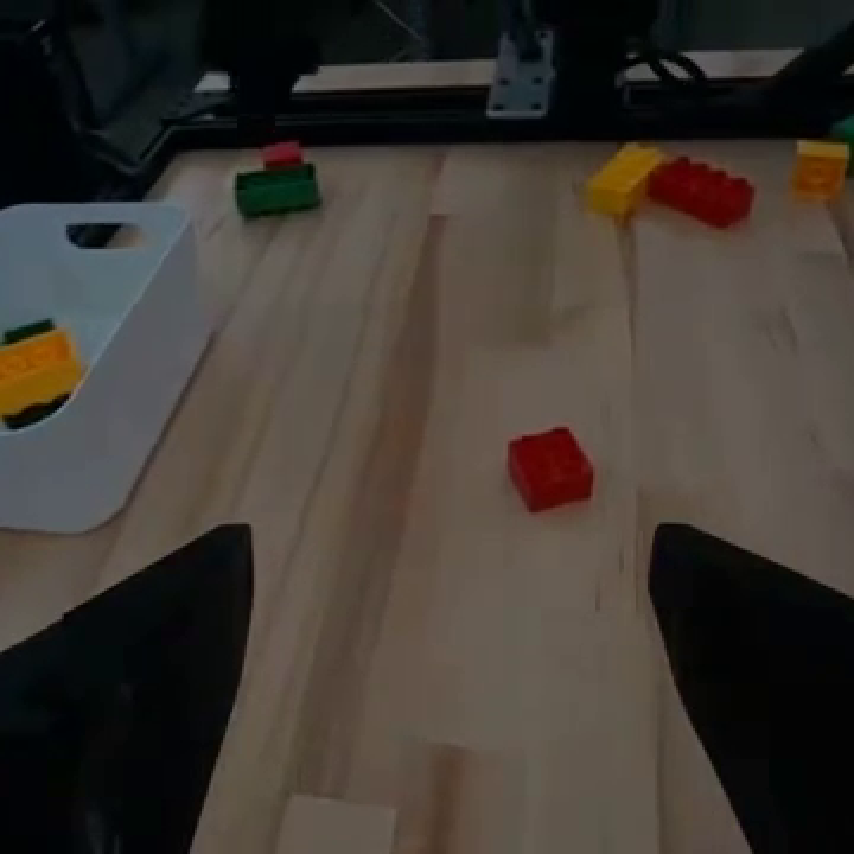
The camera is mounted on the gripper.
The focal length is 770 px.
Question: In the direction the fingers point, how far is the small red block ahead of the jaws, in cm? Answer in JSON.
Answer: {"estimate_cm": 24.2}

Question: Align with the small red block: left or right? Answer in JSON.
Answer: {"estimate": "right"}

